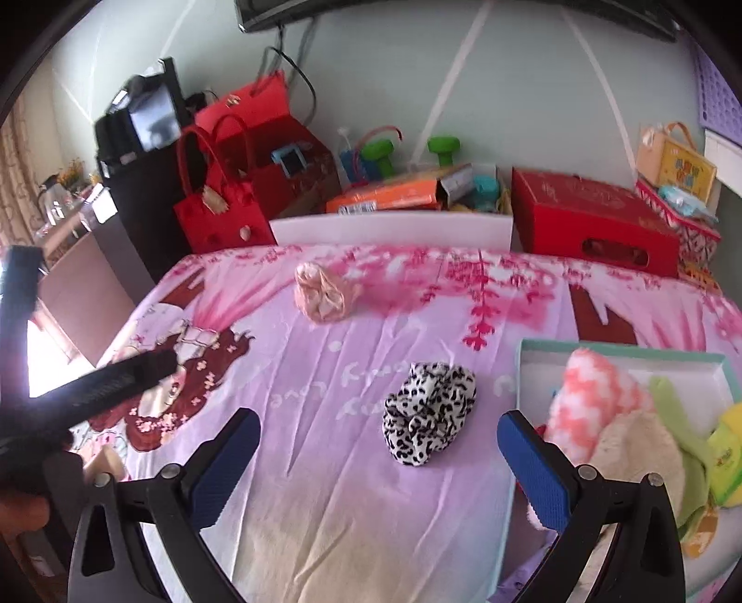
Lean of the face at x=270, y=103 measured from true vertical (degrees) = 6
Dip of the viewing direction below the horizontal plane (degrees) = 40
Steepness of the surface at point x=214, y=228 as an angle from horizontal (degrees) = 84
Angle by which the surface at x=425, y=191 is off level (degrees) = 50
